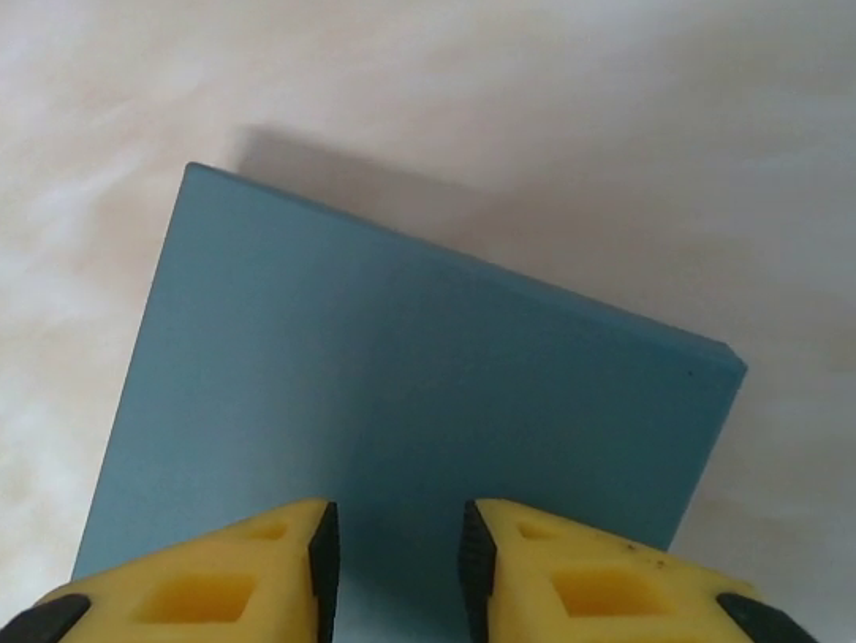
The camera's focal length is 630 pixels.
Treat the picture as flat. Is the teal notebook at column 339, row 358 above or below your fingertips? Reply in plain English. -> In the picture, the teal notebook at column 339, row 358 is above the fingertips.
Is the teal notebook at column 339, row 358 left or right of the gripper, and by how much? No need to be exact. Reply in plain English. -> It's 0.01 m left.
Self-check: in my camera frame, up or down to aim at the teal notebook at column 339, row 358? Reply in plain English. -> Shift up.
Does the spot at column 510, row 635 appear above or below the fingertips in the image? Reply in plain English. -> In the image, the spot at column 510, row 635 is below the fingertips.
